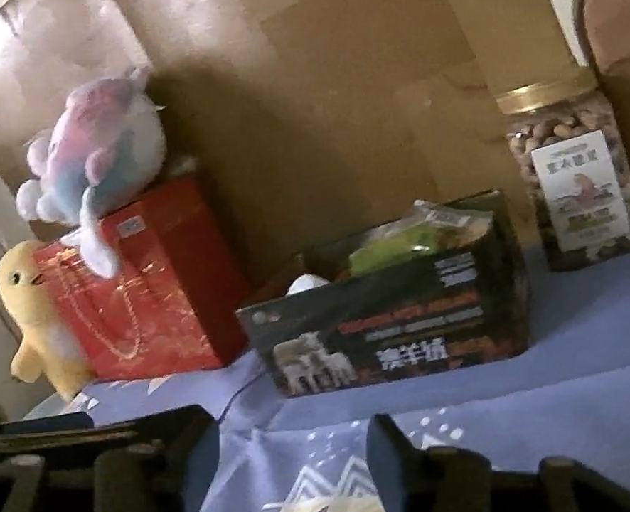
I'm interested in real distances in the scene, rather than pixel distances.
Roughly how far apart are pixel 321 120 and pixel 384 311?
0.255m

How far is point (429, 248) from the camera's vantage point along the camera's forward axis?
374 mm

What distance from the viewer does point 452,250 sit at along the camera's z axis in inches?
12.40

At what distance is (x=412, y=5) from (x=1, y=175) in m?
0.631

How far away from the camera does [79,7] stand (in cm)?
55.3

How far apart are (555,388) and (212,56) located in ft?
1.513

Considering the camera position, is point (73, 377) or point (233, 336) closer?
point (233, 336)

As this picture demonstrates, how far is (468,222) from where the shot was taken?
0.390 meters

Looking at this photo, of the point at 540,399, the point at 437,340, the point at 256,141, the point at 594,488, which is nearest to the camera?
the point at 594,488

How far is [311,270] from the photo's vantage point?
0.498m

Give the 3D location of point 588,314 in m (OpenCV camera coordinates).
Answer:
(0.186, 0.036, 0.324)

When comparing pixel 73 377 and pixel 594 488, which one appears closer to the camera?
pixel 594 488

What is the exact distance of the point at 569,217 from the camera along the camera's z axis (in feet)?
1.263

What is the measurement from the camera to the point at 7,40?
1.977 feet

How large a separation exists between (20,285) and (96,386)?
0.163 metres

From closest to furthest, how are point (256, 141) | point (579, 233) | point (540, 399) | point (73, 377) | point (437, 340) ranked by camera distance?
point (540, 399) → point (437, 340) → point (579, 233) → point (256, 141) → point (73, 377)

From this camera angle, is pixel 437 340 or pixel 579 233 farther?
pixel 579 233

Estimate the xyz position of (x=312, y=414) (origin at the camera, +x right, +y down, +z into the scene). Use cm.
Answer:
(-0.1, 11.5, 37.3)

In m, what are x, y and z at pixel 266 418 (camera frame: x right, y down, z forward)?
(-0.037, 0.124, 0.390)

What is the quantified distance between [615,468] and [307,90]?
0.437 meters

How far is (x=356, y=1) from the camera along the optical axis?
46.1 cm

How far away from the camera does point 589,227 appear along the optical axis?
0.380 metres

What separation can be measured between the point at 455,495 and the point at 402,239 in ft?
1.066
